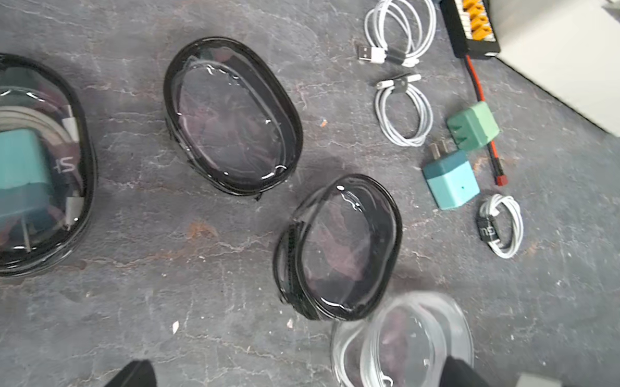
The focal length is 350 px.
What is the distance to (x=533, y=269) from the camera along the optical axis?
41.4 cm

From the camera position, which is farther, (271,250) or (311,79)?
(311,79)

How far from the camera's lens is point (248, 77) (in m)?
0.26

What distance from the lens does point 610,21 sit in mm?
381

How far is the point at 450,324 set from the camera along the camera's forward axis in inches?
12.95

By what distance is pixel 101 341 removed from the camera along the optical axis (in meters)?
0.20

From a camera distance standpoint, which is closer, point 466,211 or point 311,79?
point 311,79

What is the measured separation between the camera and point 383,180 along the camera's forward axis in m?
0.33

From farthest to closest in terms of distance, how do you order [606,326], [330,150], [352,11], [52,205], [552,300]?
[606,326]
[552,300]
[352,11]
[330,150]
[52,205]

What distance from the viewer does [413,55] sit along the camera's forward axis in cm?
36.2

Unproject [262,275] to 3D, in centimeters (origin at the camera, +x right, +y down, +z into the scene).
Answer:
(-3.5, 5.5, 25.4)

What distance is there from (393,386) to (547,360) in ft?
0.73

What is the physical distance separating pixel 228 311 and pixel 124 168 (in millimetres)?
112

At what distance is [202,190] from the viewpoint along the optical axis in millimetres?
244

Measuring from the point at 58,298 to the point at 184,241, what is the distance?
74mm

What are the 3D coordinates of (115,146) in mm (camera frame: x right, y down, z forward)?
(-128, -29, 222)

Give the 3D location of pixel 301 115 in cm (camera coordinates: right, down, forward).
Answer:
(-0.8, -6.4, 30.1)

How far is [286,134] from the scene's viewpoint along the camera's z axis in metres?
0.25

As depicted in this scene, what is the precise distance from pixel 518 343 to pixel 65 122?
0.43 metres

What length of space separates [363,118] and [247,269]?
174 mm

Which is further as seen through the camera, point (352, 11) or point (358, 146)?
point (352, 11)

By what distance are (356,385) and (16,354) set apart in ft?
0.71

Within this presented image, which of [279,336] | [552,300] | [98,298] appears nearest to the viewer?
[98,298]
